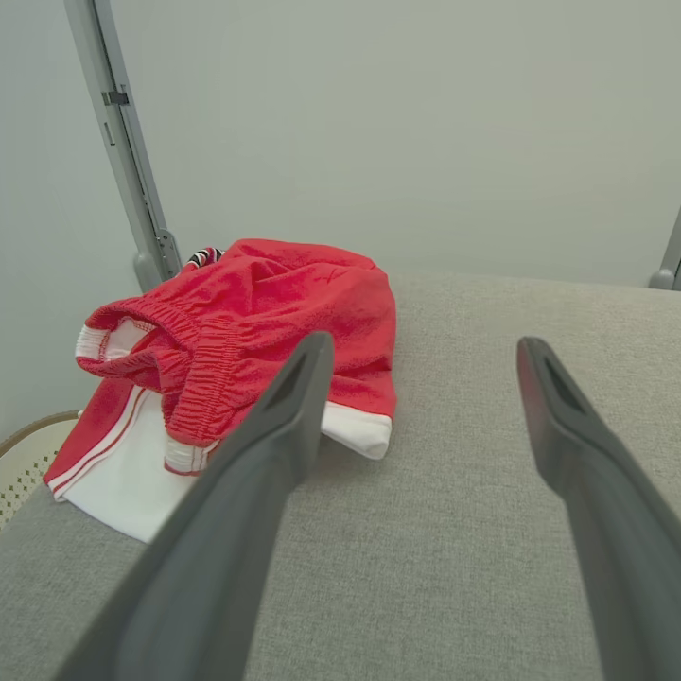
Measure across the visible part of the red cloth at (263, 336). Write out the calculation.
Physical span ≈ 20.3 cm
Opposite edges: (80, 366), (394, 315)
Span in the image = √((394 - 80)² + (366 - 315)²) = 318 px
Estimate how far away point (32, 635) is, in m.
0.217
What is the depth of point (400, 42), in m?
0.695
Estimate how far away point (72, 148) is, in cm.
64.3
